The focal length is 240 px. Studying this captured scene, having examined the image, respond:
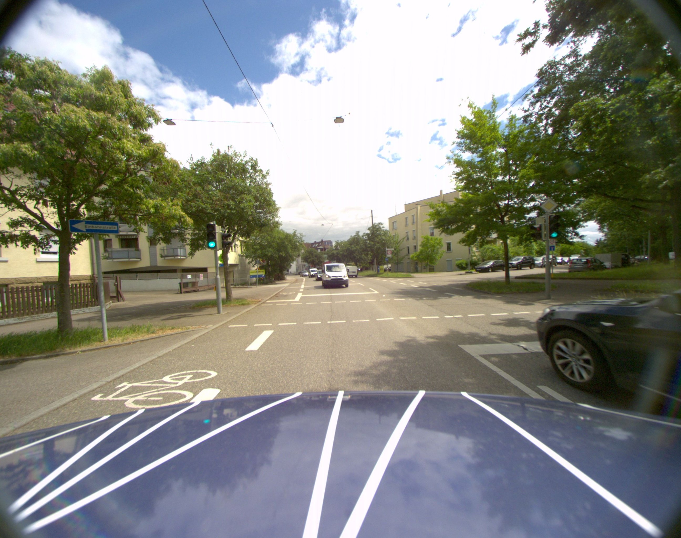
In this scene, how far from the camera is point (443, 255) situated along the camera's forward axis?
137 ft

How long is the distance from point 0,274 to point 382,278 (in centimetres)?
3058

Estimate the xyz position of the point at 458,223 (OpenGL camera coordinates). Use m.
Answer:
(6.85, 2.81, -14.04)

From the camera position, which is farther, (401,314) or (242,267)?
(242,267)

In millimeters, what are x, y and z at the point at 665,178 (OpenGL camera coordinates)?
(7510, 2163, -5549)

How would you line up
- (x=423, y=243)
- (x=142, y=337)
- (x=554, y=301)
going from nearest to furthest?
1. (x=142, y=337)
2. (x=554, y=301)
3. (x=423, y=243)

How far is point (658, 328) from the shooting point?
215 inches

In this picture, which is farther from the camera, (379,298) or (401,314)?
(379,298)

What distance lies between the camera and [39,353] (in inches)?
195

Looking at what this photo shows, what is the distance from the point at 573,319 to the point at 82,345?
41.6 feet

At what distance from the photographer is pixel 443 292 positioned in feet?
47.6

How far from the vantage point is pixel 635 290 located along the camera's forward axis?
969 centimetres

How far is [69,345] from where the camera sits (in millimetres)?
5423

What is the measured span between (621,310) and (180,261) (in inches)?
1252

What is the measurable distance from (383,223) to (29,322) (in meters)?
36.0

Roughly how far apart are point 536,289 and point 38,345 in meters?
18.6

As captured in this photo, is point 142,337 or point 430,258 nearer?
point 142,337

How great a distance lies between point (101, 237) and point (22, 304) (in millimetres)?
10165

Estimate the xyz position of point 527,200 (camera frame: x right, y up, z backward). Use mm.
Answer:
(11052, 4219, -14240)

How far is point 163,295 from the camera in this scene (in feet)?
63.2

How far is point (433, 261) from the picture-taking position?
3578 cm

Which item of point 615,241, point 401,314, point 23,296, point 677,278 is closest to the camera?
point 401,314

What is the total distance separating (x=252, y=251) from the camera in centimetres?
3134
